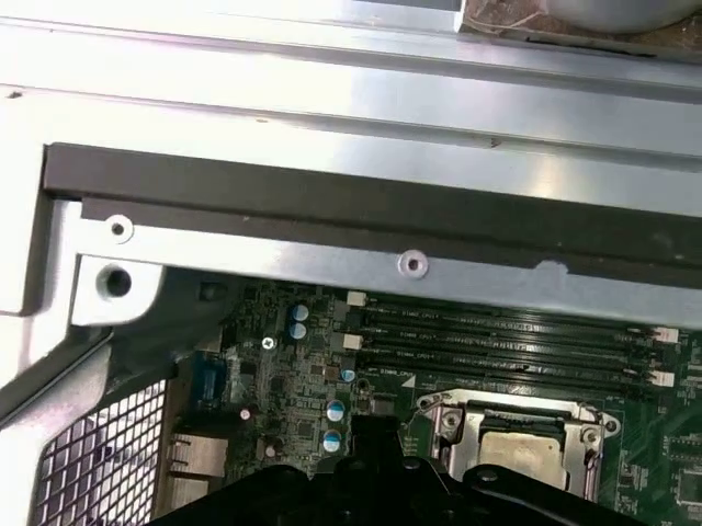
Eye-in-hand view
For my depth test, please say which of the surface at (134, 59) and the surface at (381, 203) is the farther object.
the surface at (134, 59)

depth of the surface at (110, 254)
7.4 centimeters

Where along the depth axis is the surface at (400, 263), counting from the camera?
7.2 centimeters

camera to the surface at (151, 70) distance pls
24.8 centimeters

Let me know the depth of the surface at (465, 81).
24.8 centimeters

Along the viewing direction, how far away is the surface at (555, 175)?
24.9 centimeters

